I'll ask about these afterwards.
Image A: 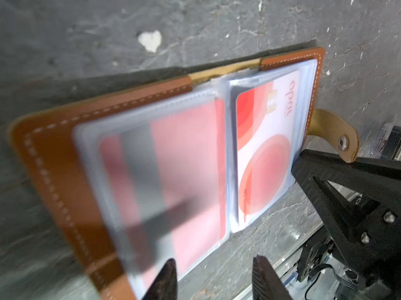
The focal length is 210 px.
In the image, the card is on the right.
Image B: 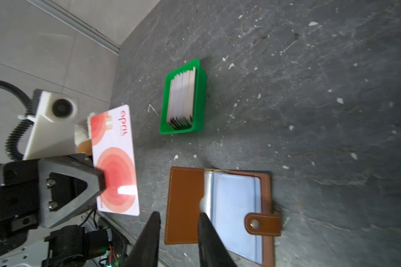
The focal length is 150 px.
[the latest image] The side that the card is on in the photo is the left.
